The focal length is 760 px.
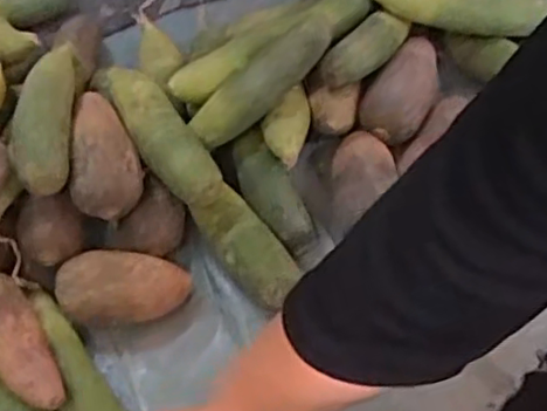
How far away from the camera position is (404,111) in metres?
0.887

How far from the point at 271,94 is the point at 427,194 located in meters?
0.492

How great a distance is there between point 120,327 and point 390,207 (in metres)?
0.457

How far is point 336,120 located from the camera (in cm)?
89.6

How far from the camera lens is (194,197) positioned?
764 millimetres

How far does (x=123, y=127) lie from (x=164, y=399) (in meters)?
0.288

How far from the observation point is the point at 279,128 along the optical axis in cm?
82.2

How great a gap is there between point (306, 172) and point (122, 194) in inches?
9.78

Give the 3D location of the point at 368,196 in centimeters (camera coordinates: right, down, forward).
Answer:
(10.1, -1.0, 82.1)

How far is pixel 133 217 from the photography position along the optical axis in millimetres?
787

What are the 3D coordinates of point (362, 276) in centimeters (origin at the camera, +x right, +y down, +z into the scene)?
(4.3, 3.4, 37.3)

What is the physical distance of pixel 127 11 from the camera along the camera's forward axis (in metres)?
1.040

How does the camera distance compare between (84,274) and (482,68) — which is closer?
(84,274)

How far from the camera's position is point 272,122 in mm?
837

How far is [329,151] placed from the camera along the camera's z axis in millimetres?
920

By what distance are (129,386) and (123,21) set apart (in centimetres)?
52.2

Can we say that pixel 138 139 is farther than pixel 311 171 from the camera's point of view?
No

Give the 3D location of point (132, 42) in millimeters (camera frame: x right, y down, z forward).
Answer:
(-193, -223, 1023)

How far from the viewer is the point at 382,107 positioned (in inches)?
34.80

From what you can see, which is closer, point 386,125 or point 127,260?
point 127,260

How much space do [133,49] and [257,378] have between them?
2.162 feet
